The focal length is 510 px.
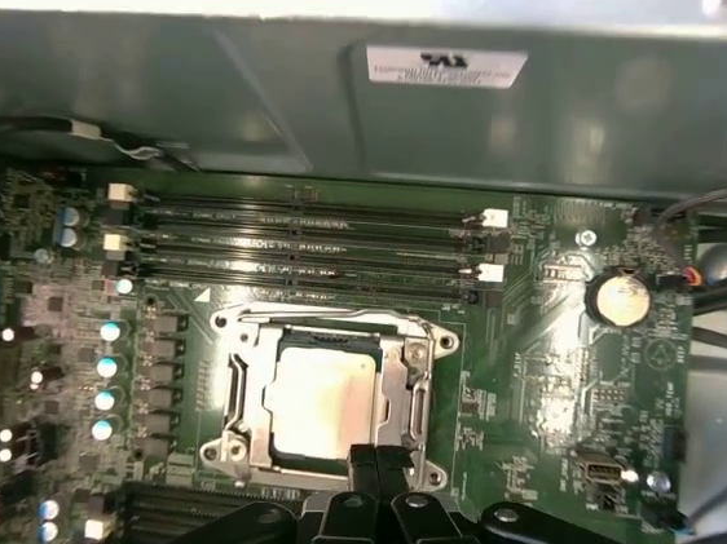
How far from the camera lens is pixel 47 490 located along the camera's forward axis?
8.57 inches

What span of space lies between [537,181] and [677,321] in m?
0.081

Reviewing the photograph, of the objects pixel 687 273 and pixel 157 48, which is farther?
pixel 687 273

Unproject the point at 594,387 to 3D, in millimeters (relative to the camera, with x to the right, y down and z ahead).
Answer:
(94, 47, 211)

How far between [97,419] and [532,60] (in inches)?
8.55

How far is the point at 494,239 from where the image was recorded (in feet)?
0.648

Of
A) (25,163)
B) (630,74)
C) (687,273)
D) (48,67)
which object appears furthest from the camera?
(25,163)

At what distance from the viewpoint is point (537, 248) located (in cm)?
21.2

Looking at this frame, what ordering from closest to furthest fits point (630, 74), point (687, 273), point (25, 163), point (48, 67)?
point (630, 74) < point (48, 67) < point (687, 273) < point (25, 163)

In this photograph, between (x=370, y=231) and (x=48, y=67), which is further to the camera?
(x=370, y=231)

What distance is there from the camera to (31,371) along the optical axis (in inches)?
8.26

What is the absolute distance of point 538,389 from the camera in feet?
0.694

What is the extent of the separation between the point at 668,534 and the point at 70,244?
0.273 metres

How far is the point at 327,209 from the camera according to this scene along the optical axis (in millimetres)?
214

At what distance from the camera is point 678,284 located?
205 mm

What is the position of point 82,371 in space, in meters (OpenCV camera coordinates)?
(-0.123, 0.044, 0.219)

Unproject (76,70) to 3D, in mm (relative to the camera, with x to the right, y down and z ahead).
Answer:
(-72, -50, 124)

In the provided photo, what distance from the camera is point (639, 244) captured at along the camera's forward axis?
8.30 inches

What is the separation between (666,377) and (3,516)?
284 mm

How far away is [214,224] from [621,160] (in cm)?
15.5

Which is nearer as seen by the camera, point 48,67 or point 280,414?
point 48,67

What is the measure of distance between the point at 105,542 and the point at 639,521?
21.6 centimetres

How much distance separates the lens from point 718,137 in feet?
0.438
